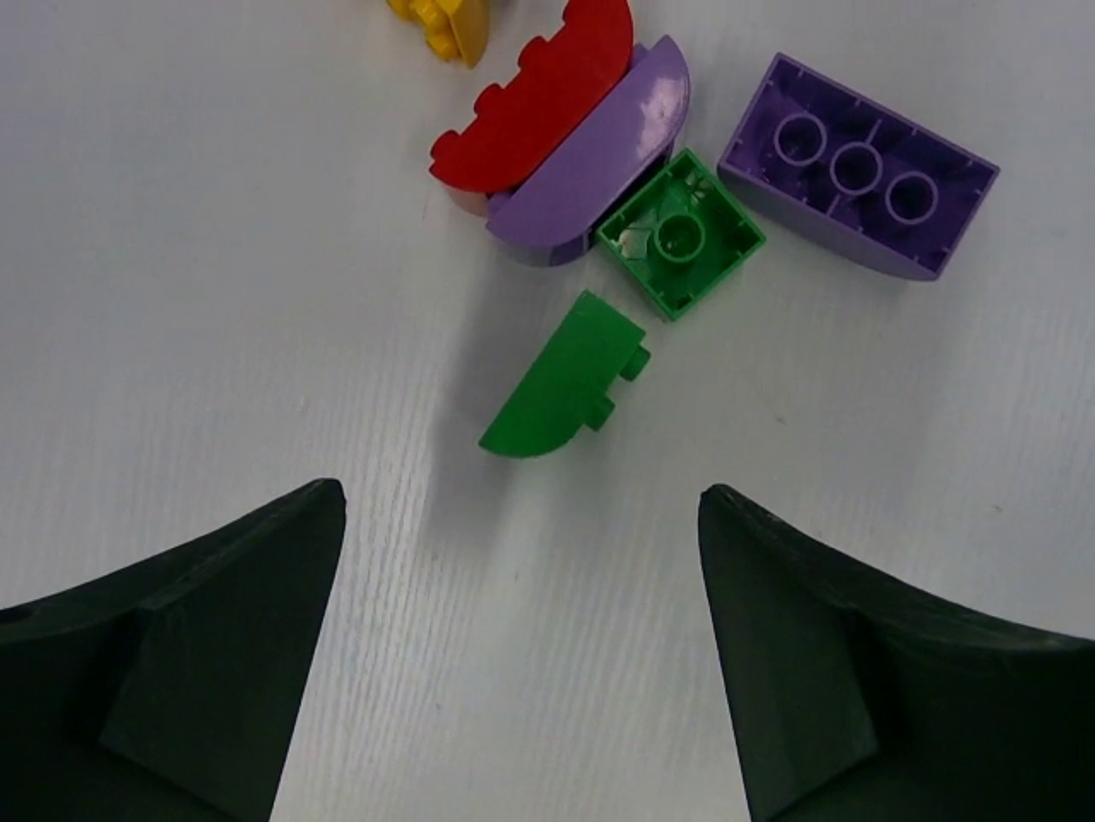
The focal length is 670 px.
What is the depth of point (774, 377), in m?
0.194
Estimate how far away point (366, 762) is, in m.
0.211
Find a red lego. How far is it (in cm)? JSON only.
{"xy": [568, 72], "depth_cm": 16.1}
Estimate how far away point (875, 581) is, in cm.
9.0
